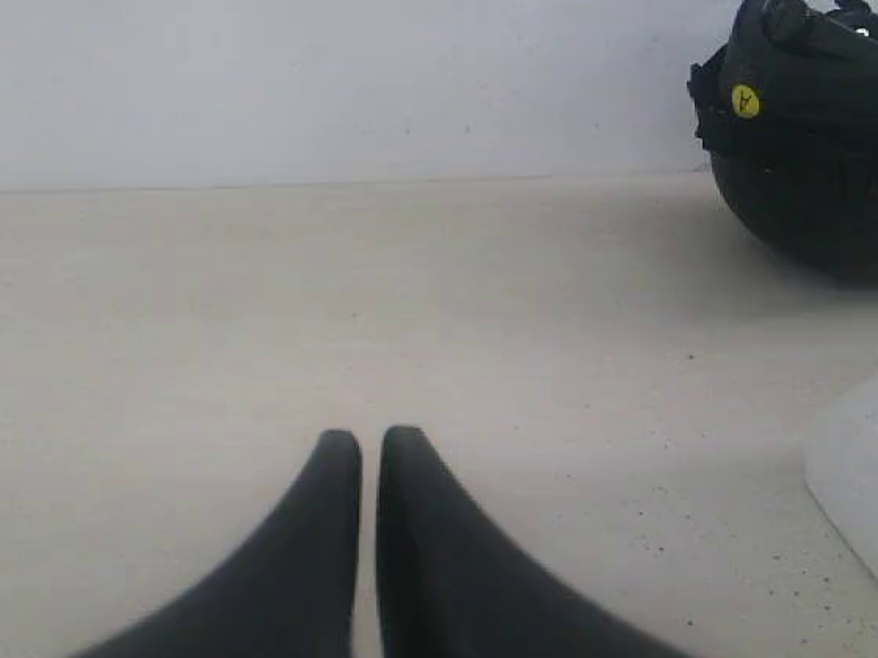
What is the current distance between the fingertips and the helmet? Report lengths in mm. 426 mm
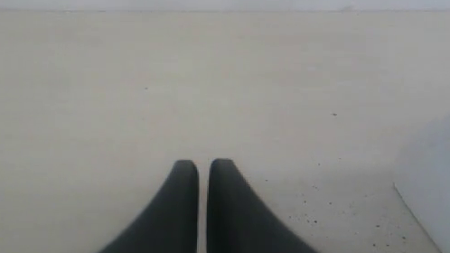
What is the current distance between the fingertips and the white rounded block? Report lengths in mm. 275 mm
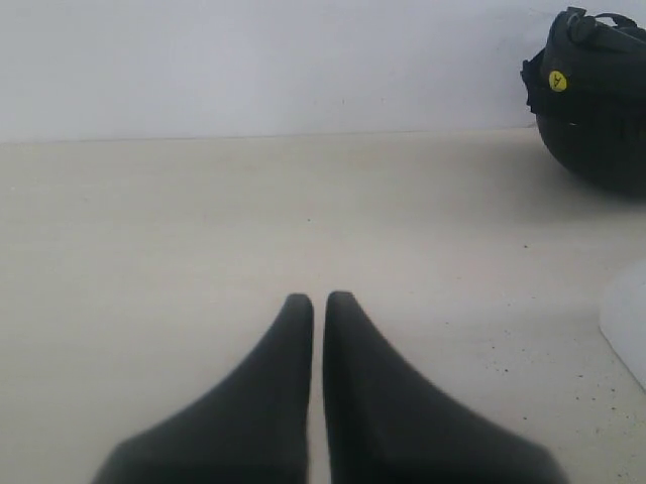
What is the current distance between the fingertips and the helmet? Report lengths in mm. 428 mm
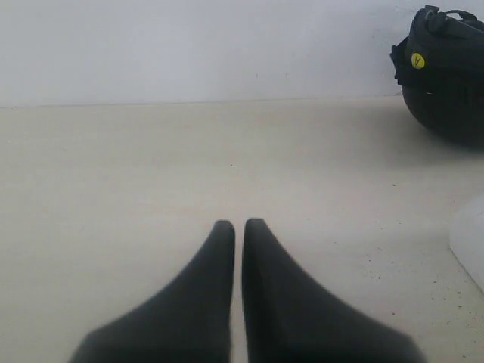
What is the current distance between the fingertips and the helmet? Report lengths in mm. 429 mm
